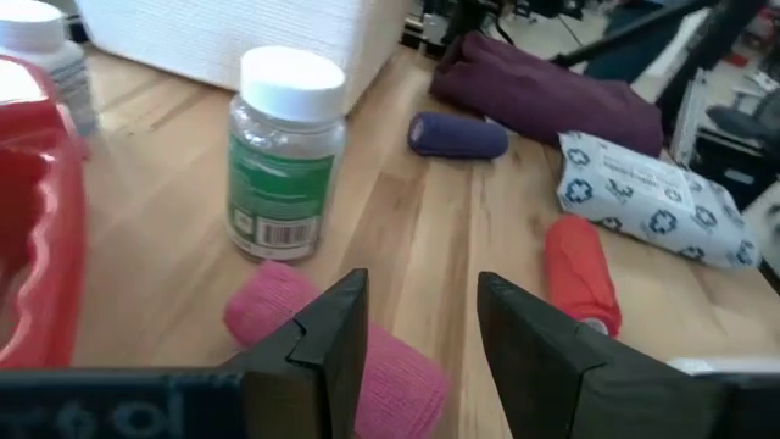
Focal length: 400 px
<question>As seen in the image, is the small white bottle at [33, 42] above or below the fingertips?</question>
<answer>The small white bottle at [33, 42] appears above the fingertips in the image.</answer>
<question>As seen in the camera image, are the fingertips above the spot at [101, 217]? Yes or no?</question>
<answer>No.</answer>
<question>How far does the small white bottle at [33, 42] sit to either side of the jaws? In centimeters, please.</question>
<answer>To line the gripper up with the small white bottle at [33, 42], it needs to move 22.7cm left.</answer>
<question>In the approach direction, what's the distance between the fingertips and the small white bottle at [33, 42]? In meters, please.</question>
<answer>The small white bottle at [33, 42] lies ahead of the gripper tips, along the gripper axis, by 0.161m.</answer>
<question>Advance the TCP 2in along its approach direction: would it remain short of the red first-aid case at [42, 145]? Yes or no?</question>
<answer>Yes</answer>
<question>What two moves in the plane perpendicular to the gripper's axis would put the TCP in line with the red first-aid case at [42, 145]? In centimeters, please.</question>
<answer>The alignment correction needed for the red first-aid case at [42, 145] in gripper coordinates is 16.8cm left and 2.8cm up.</answer>
